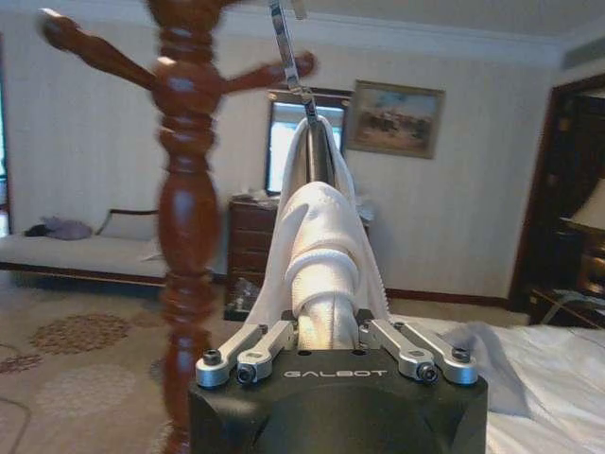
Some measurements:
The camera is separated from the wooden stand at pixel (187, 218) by 0.45 m.
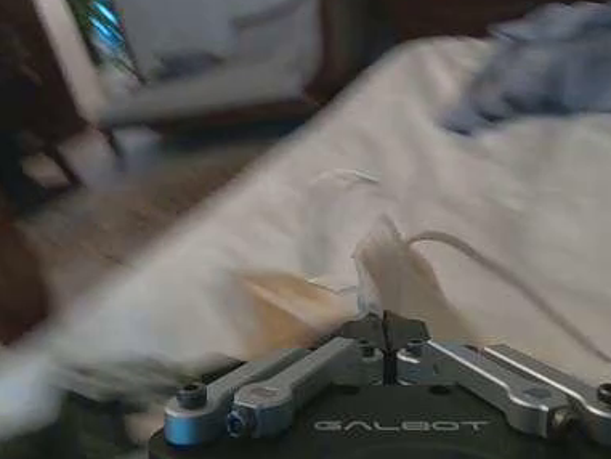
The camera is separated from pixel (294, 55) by 3.16 m.
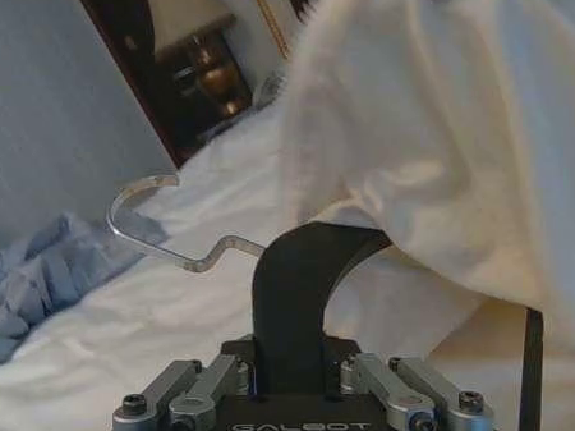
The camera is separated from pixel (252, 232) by 0.69 m.
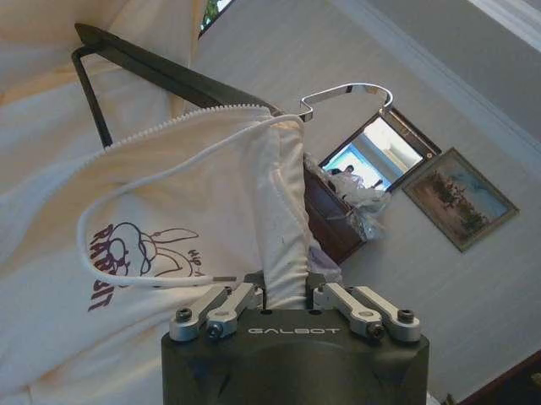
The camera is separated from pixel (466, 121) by 3.15 m.
